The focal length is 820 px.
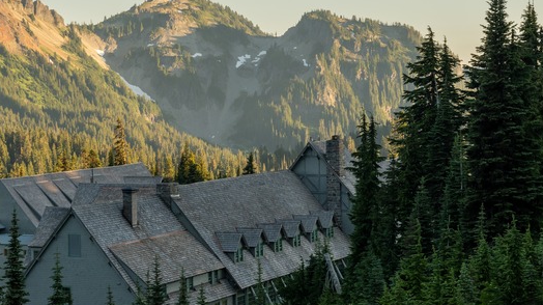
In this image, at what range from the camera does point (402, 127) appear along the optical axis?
54.6 metres

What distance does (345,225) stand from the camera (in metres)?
77.4

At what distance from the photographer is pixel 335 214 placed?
77.8m

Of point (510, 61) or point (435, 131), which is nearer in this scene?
point (510, 61)

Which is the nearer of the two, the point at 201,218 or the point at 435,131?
the point at 435,131

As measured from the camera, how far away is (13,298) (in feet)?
127

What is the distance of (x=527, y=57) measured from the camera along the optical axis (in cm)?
4660

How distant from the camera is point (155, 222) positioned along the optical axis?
59.1m

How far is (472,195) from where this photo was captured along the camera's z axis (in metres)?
38.8

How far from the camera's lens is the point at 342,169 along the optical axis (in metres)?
79.1

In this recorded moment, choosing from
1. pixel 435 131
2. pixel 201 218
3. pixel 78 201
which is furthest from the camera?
pixel 78 201

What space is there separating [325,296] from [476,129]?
10831 millimetres

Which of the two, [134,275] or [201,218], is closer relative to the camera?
[134,275]

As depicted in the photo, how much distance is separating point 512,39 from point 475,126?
454 cm

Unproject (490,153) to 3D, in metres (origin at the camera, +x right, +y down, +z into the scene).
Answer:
(10.41, 0.03, 39.02)

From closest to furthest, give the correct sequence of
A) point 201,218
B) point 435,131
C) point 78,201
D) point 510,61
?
point 510,61
point 435,131
point 201,218
point 78,201

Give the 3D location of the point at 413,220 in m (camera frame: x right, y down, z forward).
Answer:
(6.31, 3.01, 36.38)

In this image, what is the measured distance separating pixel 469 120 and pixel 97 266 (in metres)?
26.0

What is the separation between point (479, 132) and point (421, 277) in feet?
41.0

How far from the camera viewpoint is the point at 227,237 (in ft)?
200

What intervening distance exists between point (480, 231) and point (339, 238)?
141 ft

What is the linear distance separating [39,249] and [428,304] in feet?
134

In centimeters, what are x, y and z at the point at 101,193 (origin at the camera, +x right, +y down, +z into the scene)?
(-1382, 332, 6681)
